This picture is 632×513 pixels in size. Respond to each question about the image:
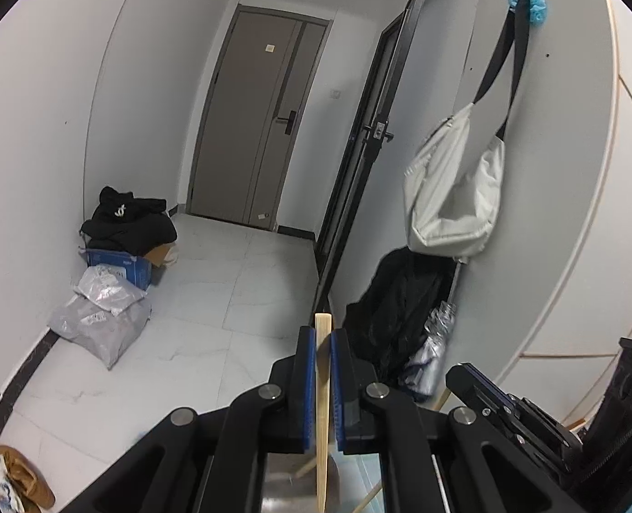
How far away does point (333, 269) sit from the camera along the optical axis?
1095 millimetres

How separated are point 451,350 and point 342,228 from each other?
2.043 feet

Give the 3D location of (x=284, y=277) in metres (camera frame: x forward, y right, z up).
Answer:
(1.869, -0.213, -0.140)

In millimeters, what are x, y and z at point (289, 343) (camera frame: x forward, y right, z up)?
(1290, -124, -413)

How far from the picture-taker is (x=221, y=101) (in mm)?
2062

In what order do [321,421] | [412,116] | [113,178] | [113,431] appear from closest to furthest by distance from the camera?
[321,421] → [113,431] → [412,116] → [113,178]

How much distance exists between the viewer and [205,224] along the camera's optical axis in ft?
7.59

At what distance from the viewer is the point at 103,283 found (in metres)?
0.95

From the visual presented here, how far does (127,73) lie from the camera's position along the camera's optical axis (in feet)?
3.00

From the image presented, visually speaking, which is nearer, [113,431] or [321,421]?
[321,421]

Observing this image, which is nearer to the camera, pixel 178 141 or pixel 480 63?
pixel 480 63

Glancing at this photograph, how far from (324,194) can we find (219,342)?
171.4cm

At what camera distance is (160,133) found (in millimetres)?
1587

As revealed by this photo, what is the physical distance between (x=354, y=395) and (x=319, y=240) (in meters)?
2.37

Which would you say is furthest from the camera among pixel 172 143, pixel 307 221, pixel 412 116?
pixel 307 221

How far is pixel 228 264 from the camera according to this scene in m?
1.82

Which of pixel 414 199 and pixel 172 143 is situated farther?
pixel 172 143

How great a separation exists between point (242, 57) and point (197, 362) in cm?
231.4

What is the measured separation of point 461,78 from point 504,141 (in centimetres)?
34.7

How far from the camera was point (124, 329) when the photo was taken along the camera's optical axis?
2.950 feet

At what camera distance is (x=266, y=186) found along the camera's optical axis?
2431mm

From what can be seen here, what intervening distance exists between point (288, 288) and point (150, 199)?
0.99 metres

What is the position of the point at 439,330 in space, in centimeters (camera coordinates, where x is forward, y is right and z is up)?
(52.4, 25.3, -15.1)
